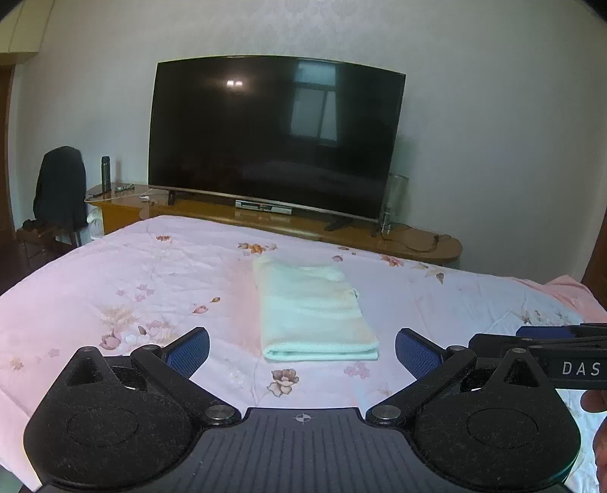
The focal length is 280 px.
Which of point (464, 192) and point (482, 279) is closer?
point (482, 279)

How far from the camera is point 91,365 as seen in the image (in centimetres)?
7.2

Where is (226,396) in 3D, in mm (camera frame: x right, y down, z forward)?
(-98, 170, 323)

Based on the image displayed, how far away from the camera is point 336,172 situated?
3.894 feet

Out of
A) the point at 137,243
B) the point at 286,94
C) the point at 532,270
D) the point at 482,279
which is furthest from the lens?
the point at 532,270

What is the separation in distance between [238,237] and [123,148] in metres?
1.481

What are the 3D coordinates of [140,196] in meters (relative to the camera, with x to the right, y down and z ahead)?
(-0.904, -0.360, 1.362)

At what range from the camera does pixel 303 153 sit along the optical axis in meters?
1.174

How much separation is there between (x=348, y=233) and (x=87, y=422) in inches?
47.52

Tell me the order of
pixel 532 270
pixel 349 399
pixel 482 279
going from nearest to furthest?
pixel 349 399 → pixel 482 279 → pixel 532 270

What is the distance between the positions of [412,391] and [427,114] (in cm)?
152.9

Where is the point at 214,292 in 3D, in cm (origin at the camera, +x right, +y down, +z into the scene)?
(-17.1, 5.9, 52.6)

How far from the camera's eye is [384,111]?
40.94 inches

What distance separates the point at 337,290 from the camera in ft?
1.763

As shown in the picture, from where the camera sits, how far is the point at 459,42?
1.013 m

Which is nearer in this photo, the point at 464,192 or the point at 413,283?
the point at 413,283

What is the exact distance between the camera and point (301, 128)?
113.0 centimetres

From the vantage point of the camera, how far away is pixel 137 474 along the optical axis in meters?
0.036

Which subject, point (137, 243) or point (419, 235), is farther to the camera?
point (419, 235)

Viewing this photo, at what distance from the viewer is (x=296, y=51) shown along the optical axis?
119.2 cm

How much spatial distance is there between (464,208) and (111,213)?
1.933 metres

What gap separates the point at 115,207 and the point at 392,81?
4.818 ft

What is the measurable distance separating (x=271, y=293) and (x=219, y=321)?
10.3 cm
